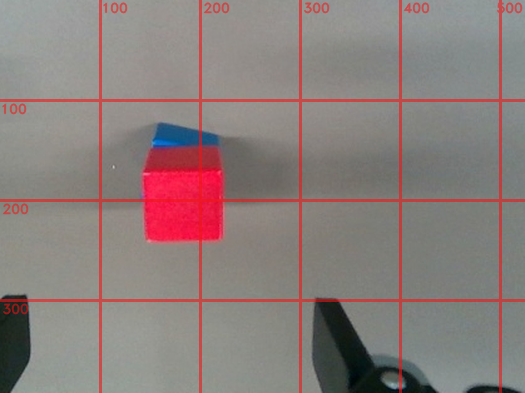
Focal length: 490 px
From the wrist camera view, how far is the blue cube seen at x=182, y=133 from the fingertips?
approx 0.219m

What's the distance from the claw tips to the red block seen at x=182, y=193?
Close to 0.139m.

